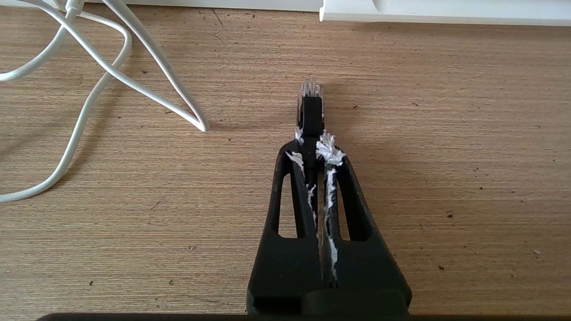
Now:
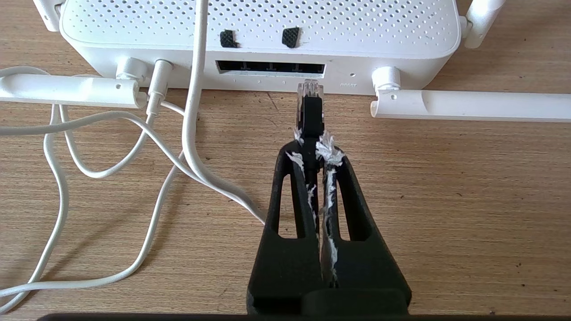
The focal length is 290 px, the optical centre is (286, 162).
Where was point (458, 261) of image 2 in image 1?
[414, 167]
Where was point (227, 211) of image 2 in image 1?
[164, 123]
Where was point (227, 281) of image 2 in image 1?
[161, 193]
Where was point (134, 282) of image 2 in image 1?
[51, 198]
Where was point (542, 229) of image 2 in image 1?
[497, 136]
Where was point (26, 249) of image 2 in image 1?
out of view
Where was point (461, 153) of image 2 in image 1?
[416, 66]
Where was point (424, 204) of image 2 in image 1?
[378, 114]
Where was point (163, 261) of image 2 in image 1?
[86, 176]
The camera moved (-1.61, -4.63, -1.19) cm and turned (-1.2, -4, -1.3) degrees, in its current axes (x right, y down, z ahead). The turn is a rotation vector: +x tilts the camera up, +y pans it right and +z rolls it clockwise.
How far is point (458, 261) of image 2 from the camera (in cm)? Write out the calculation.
Same point in image 1: (414, 167)
Lens distortion: small
Corrected for the turn = (414, 167) rotated by (1.2, 4, 1.3) degrees = (439, 164)
Shift in y = 164 - 261 = -97 px
Pixels from centre = 164 - 162 = 2 px
Depth = (focal length × move down - pixels from centre × move ahead) / shift = (290 × (-4.63) - 2 × (-1.19)) / (-97) = (-1342.7 - (-2.38)) / (-97) = -1340.32 / (-97) = 13.8 cm
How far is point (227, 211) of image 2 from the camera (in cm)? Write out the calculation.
Same point in image 1: (164, 123)
Lens distortion: small
Corrected for the turn = (164, 123) rotated by (1.2, 4, 1.3) degrees = (188, 115)
Shift in y = 115 - 211 = -96 px
Pixels from centre = 115 - 162 = -47 px
Depth = (focal length × move down - pixels from centre × move ahead) / shift = (290 × (-4.63) - (-47) × (-1.19)) / (-96) = (-1342.7 - 55.93) / (-96) = -1398.63 / (-96) = 14.6 cm
